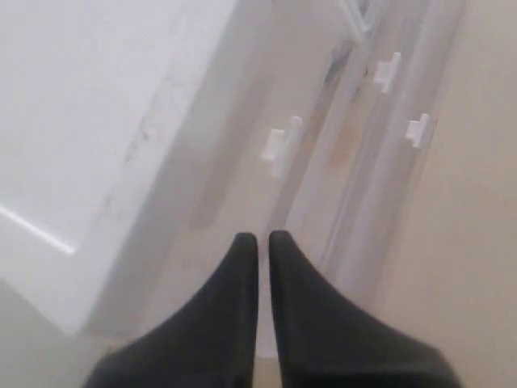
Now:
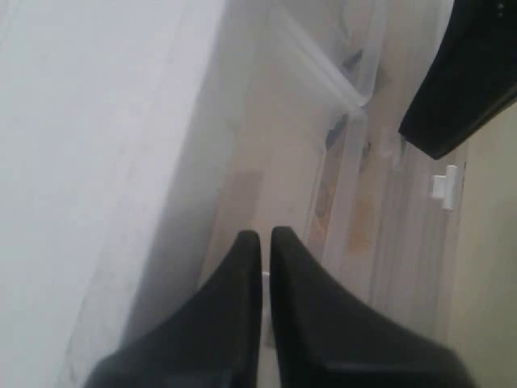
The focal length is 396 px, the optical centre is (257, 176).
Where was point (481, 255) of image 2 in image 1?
[436, 200]
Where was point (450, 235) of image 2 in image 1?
[414, 183]
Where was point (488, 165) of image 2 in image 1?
[455, 129]
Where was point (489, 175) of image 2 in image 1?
[454, 138]
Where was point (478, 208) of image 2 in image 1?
[440, 164]
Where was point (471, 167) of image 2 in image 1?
[441, 130]
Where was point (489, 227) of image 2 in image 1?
[447, 179]
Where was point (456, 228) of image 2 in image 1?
[420, 178]
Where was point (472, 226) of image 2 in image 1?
[433, 177]
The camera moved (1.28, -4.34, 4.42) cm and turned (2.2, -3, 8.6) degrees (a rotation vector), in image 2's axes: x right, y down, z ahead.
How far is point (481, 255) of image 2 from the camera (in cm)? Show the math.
In image 1: (436, 200)
Lens distortion: small
With the camera's turn undone = (436, 200) rotated by (-2.2, 3, -8.6) degrees = (465, 187)
Parallax in y = 187 − 255 = -68 px
Pixels from centre = 187 − 176 = 11 px
Depth = (focal length × move down − pixels from centre × move ahead) ÷ parallax = (396 × (-4.34) − 11 × 4.42) ÷ (-68) = (-1718.64 − 48.62) ÷ (-68) = -1767.26 ÷ (-68) = 26.0 cm
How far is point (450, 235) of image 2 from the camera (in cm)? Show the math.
In image 1: (414, 183)
Lens distortion: small
With the camera's turn undone = (414, 183) rotated by (-2.2, 3, -8.6) degrees = (439, 173)
Parallax in y = 173 − 235 = -62 px
Pixels from centre = 173 − 176 = -3 px
Depth = (focal length × move down − pixels from centre × move ahead) ÷ parallax = (396 × (-4.34) − (-3) × 4.42) ÷ (-62) = (-1718.64 − (-13.26)) ÷ (-62) = -1705.38 ÷ (-62) = 27.5 cm
